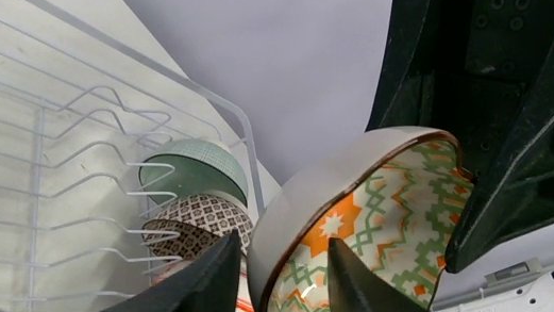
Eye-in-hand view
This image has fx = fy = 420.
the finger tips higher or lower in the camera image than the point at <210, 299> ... higher
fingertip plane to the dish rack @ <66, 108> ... 10 inches
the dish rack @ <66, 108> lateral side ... left
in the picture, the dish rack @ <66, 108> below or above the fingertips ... above
